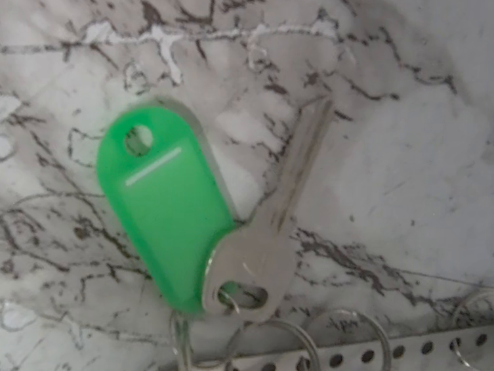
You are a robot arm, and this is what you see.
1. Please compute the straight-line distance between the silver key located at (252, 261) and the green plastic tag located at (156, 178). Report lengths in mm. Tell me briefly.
My estimate is 31 mm.
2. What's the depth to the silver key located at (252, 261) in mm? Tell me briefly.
107 mm, roughly.
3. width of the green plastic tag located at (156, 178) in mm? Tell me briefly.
Looks like 22 mm.
